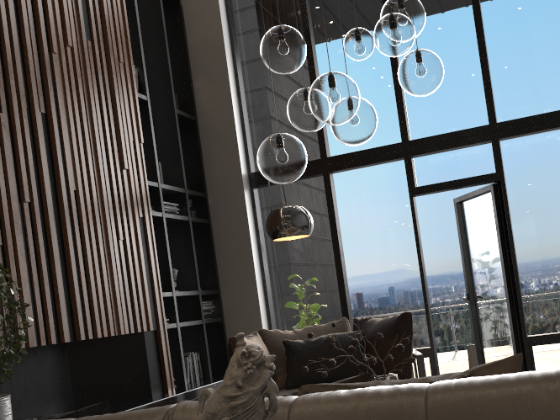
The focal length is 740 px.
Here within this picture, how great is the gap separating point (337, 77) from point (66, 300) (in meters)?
2.81

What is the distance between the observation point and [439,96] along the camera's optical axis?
737 centimetres

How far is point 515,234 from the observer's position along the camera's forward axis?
6.98 m

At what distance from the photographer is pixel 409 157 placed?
7315 millimetres

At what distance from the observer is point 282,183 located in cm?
346

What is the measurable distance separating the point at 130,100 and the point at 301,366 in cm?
271

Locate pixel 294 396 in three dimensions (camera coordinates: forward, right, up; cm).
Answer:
(175, 4, -45)

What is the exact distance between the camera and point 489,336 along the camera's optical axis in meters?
7.40

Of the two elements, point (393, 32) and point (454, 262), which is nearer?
point (393, 32)

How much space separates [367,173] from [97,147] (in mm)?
2867

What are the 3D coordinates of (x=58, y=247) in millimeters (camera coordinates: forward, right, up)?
(5221, -1539, -265)

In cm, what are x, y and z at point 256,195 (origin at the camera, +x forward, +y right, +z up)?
(794, -25, 14)

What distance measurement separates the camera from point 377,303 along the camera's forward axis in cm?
742

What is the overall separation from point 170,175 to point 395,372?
3.32m

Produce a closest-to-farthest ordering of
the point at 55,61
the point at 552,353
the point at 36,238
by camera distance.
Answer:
the point at 36,238
the point at 55,61
the point at 552,353

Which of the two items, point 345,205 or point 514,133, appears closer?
point 514,133

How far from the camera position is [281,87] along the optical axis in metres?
7.99

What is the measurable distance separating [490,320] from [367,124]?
443 cm

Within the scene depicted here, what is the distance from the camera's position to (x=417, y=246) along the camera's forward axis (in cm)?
721

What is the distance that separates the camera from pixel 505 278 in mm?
6945

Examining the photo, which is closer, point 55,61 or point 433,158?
point 55,61

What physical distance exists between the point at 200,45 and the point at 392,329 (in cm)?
407

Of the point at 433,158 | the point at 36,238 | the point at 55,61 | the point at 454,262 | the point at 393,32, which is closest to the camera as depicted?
the point at 393,32
